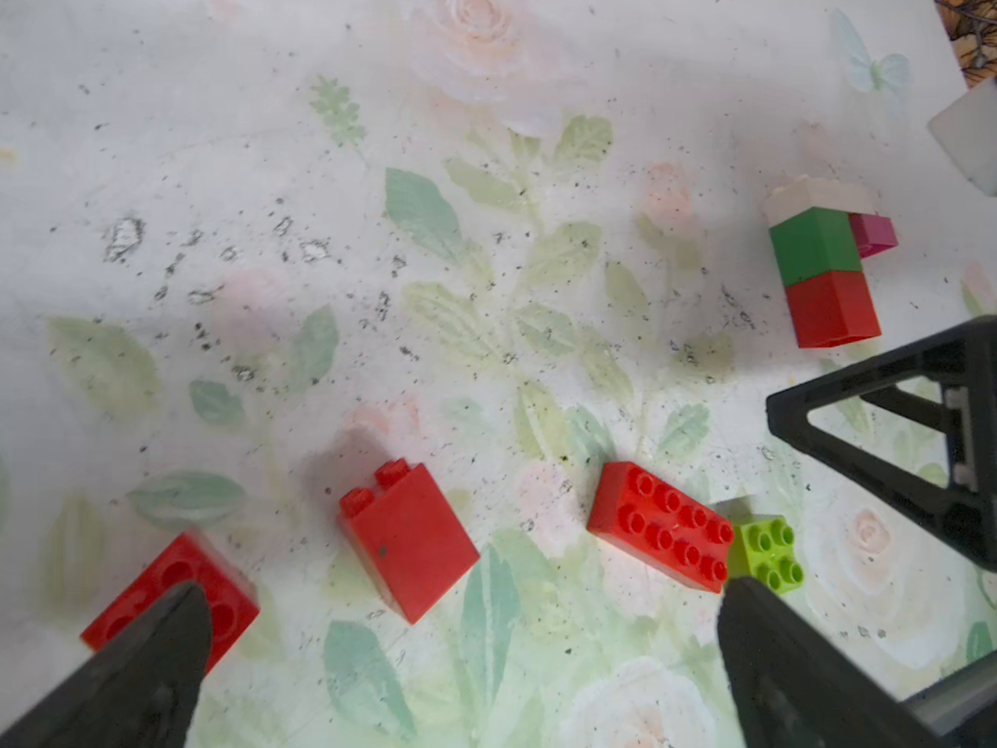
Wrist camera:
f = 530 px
[INFO] forward distance from the fingertips along the tool axis to the tall red brick at column 407, row 551: 6.4 cm
[INFO] the tall red brick at column 407, row 551 L-R distance from jaws: left by 2.2 cm
